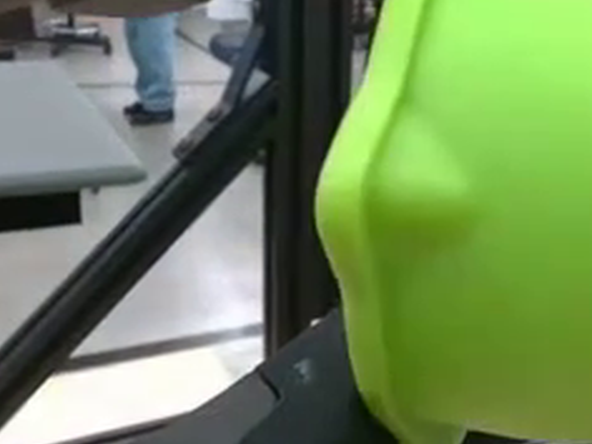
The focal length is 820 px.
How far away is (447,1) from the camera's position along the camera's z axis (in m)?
0.064

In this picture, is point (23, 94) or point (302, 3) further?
point (23, 94)

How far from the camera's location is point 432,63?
6.4cm

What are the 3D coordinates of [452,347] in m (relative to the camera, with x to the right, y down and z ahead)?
(0.014, 0.011, 0.072)

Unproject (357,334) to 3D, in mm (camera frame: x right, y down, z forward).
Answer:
(6, 10, 72)

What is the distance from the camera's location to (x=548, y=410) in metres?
0.075

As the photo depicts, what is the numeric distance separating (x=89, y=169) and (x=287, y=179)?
447 mm

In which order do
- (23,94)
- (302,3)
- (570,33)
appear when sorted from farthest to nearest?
(23,94)
(302,3)
(570,33)

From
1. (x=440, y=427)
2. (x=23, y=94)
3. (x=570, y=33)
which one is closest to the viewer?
(x=570, y=33)

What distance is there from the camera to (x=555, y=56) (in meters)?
0.062

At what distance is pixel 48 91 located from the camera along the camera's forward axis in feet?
3.603

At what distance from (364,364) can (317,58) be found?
1.128 feet

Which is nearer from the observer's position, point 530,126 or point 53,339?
point 530,126

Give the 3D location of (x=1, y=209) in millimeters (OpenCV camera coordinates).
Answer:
(-258, -13, 806)

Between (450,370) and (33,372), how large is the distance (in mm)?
367

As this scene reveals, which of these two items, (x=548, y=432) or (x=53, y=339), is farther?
(x=53, y=339)

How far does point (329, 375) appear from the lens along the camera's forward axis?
3.01 inches

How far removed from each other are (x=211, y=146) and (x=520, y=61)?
0.357 m

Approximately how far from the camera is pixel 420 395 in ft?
0.251

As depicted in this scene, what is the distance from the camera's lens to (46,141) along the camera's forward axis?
89.4 centimetres

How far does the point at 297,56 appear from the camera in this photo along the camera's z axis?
1.327 feet
